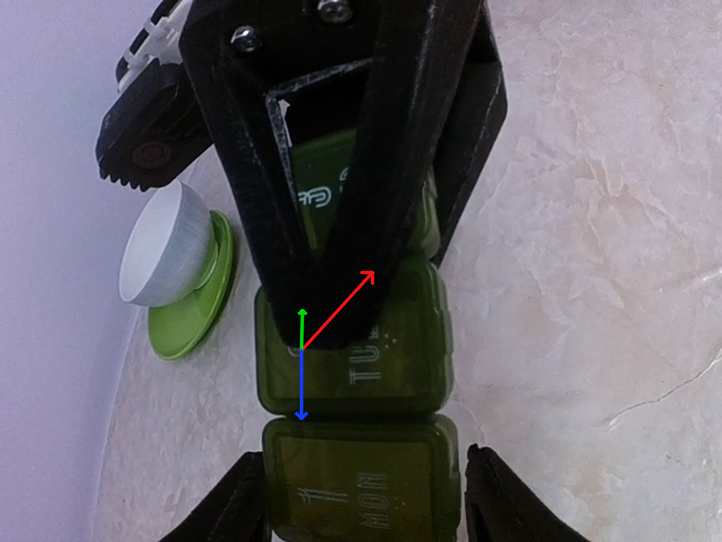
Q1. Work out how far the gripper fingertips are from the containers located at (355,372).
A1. 3.9 centimetres

